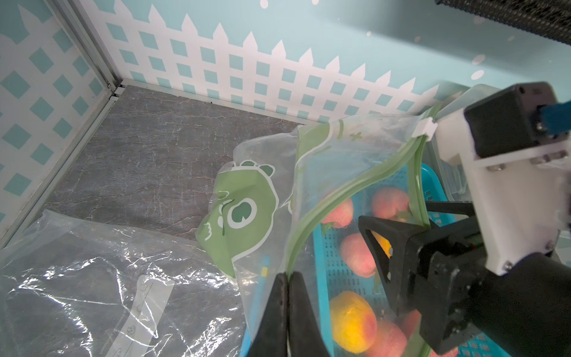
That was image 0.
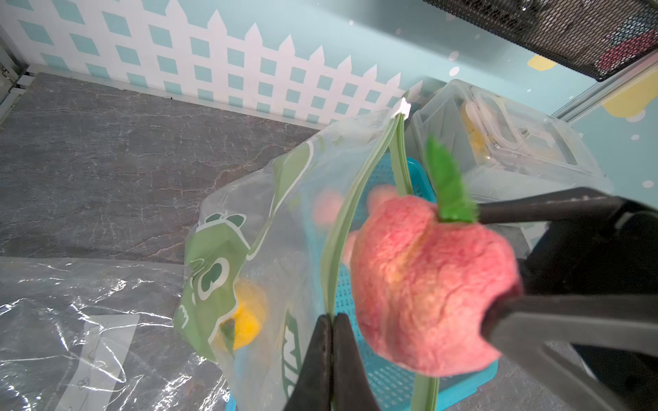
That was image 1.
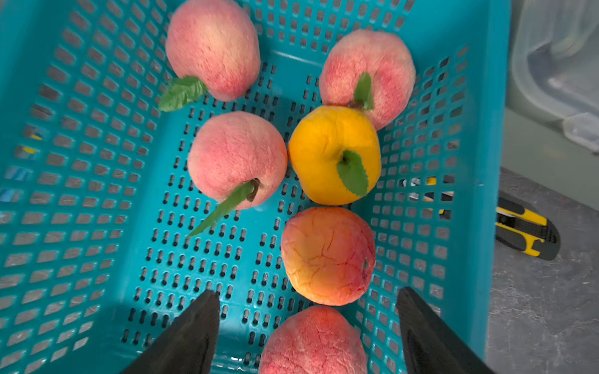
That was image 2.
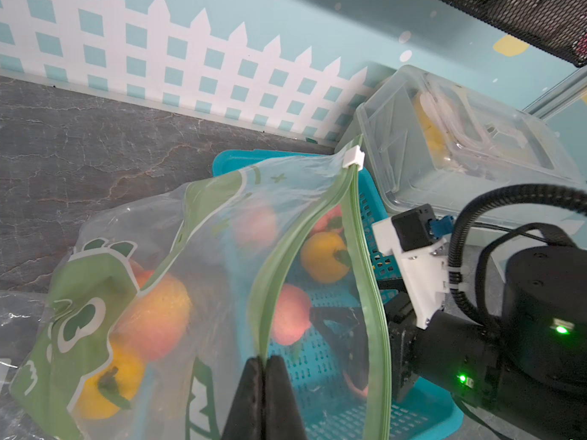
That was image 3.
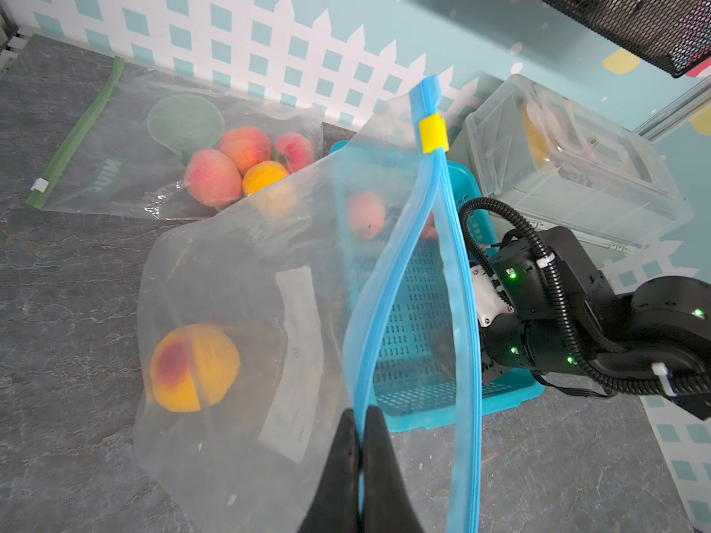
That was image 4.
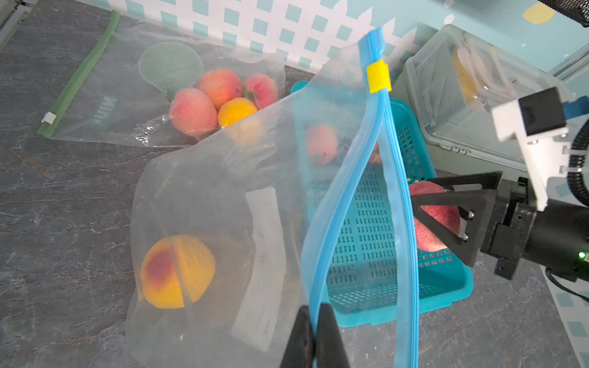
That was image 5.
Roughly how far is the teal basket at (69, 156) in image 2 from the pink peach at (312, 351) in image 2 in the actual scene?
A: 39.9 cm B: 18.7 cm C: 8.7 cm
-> B
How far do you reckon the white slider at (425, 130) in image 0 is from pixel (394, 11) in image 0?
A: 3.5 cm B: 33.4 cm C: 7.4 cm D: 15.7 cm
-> B
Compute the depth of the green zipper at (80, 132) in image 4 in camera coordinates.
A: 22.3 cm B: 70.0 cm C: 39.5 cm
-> C
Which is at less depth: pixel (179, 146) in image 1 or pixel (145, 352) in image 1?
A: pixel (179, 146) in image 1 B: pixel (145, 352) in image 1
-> B
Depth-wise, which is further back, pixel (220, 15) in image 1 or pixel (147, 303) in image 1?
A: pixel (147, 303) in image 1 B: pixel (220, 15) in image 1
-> B
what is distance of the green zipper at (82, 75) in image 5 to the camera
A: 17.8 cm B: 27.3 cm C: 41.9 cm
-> C
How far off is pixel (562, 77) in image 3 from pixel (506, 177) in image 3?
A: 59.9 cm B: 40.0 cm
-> B
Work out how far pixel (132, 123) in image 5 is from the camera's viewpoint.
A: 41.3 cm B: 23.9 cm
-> A
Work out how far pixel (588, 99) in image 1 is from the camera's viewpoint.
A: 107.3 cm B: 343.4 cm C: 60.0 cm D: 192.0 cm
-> C
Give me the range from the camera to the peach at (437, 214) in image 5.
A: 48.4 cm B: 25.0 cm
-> B
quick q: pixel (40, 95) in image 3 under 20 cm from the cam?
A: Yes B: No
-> B
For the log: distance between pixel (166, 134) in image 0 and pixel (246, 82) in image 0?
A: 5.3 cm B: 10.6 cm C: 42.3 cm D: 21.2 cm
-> D
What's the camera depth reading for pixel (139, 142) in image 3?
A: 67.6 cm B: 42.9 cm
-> B
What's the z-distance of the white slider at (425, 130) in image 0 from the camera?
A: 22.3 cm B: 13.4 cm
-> B
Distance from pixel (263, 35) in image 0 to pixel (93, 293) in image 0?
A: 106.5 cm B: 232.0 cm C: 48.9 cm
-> C
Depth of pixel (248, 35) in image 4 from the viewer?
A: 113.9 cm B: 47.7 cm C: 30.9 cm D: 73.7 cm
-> B
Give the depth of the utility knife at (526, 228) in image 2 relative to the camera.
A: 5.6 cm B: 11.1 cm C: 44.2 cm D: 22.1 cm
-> D
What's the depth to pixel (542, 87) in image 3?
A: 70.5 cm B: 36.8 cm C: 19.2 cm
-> A
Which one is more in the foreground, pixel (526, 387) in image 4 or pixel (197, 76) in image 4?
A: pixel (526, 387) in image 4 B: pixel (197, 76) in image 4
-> A
